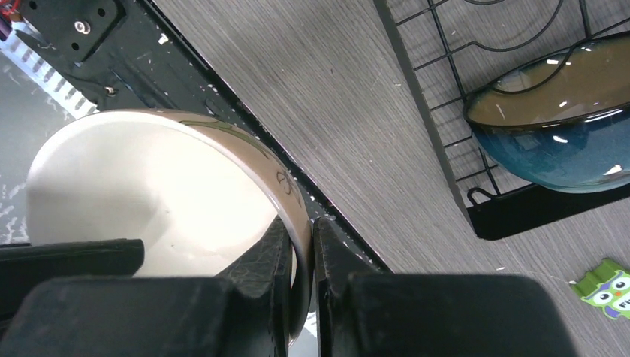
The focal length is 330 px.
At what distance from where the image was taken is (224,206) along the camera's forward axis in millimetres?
167

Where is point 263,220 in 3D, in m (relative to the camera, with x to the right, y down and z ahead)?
(-0.026, 0.021, 0.164)

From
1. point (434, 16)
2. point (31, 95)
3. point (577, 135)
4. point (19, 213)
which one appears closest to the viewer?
point (577, 135)

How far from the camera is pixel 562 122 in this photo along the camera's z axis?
6.40 inches

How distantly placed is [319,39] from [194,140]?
165 millimetres

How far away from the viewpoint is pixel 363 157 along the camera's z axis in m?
0.308

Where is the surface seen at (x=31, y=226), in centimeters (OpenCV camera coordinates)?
(-11.3, 1.9, 12.6)

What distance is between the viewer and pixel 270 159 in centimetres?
11.9

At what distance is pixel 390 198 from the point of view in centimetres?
32.5

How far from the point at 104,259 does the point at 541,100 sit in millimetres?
285

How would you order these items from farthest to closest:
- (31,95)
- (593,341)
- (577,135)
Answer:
(593,341)
(31,95)
(577,135)

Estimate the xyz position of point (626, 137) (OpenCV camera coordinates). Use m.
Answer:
(0.149, -0.020, 0.156)

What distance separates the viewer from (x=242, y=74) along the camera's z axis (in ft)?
0.924

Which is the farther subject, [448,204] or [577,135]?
[448,204]

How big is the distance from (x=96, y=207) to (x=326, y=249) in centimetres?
11.2

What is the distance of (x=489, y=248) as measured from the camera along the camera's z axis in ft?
1.122

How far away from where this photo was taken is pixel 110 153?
0.132m

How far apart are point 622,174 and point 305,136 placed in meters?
0.218

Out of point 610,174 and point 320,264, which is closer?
point 320,264

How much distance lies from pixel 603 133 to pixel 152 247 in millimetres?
231

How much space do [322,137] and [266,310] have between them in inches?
9.88

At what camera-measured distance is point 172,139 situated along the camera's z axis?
0.142 metres

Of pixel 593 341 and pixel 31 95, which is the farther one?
pixel 593 341
